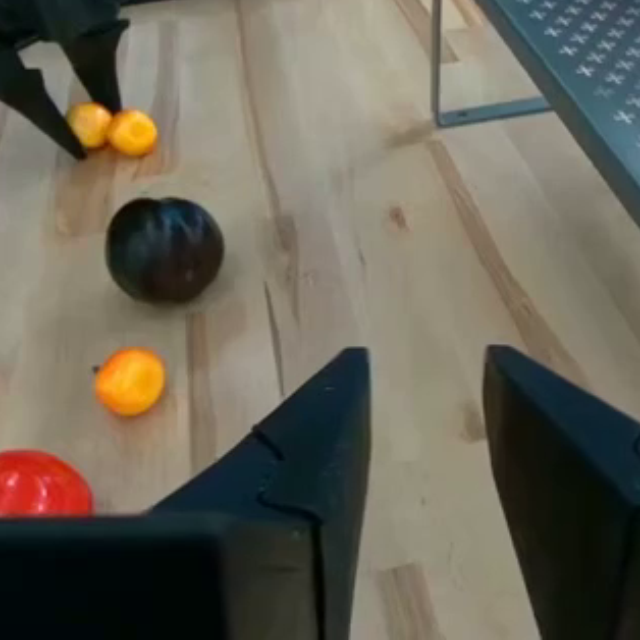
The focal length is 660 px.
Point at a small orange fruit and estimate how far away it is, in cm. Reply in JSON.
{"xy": [129, 378], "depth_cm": 30.2}
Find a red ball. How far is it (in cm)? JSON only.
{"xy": [21, 484], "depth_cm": 24.7}
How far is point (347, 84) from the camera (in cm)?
51.7
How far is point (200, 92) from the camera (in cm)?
52.1
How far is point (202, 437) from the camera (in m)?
0.31
